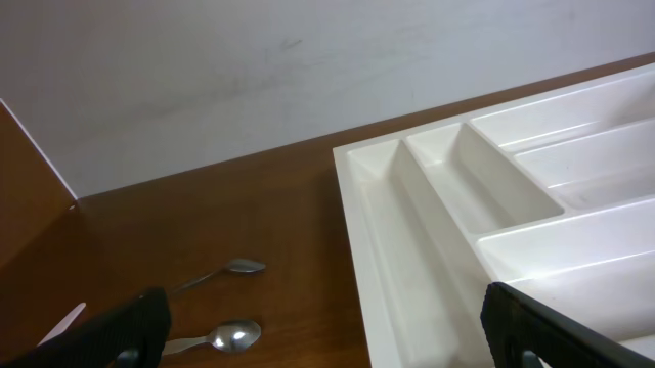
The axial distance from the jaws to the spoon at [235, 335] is 125 millimetres.
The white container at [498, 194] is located 319 millimetres from the end effector's fingertips.
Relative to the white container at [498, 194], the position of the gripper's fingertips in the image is lower.
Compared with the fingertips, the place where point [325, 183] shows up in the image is higher.
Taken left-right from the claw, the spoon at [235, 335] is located 79 millimetres left.
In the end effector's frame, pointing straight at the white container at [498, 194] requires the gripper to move down.
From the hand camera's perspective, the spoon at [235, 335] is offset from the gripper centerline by 167 millimetres down.
